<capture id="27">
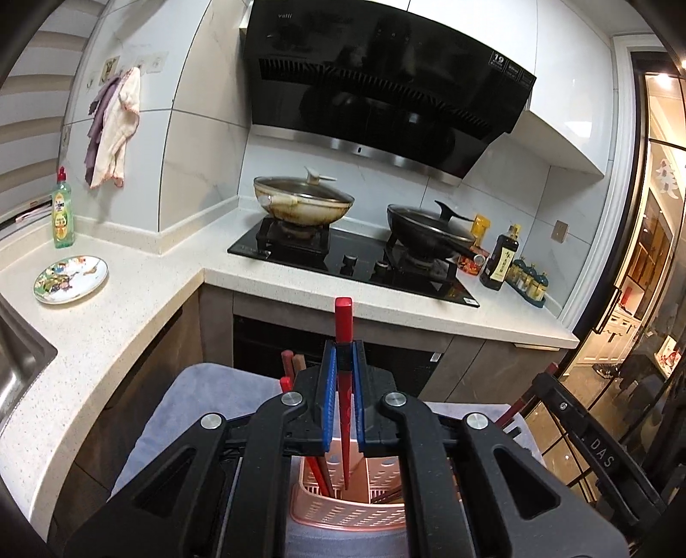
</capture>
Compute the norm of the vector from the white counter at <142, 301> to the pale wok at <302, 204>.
Roughly 45.7 centimeters.
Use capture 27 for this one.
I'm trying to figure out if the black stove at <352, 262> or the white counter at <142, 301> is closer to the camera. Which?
The white counter.
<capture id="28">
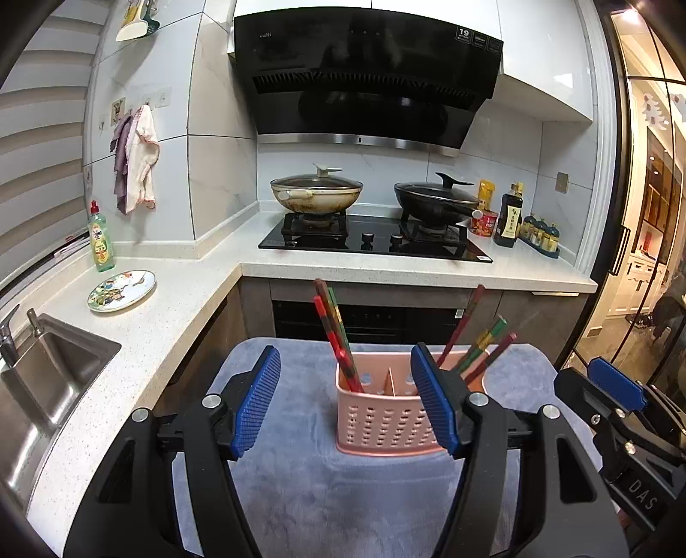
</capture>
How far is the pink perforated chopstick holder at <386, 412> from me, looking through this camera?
Roughly 25.0 centimeters.
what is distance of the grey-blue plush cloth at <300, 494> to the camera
Roughly 24.3 centimeters.
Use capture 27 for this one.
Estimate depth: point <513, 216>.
Roughly 110.5 centimeters.
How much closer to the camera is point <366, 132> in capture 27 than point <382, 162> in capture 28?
22.2 centimeters.
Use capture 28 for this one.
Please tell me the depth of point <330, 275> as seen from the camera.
Roughly 69.1 centimeters.
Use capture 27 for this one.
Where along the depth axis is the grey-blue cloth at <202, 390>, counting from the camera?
Roughly 35.1 centimeters.
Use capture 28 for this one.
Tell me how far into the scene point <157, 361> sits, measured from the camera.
Roughly 33.3 centimeters.
